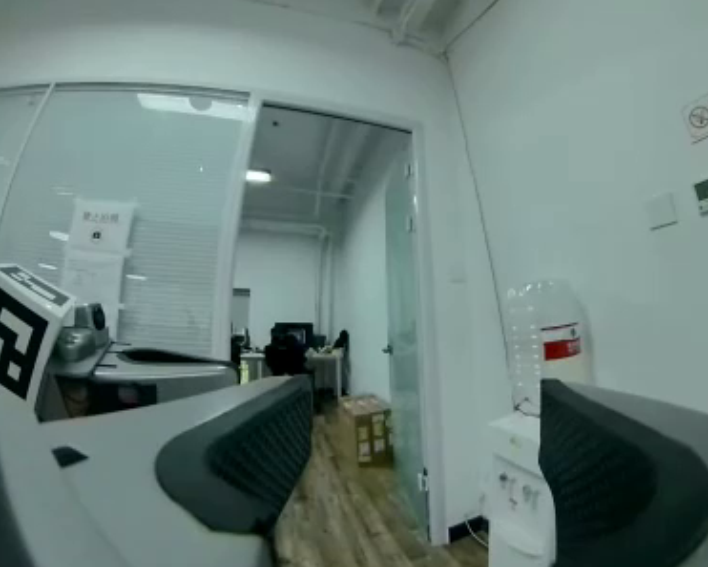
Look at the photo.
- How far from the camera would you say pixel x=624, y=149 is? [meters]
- 0.61 m
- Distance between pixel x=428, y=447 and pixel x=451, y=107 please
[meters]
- 2.06 m
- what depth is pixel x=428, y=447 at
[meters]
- 1.33 m
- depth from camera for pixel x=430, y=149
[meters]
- 1.58 m
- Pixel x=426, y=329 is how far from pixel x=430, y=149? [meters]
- 1.06 m
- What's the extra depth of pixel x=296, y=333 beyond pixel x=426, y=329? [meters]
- 3.36 m
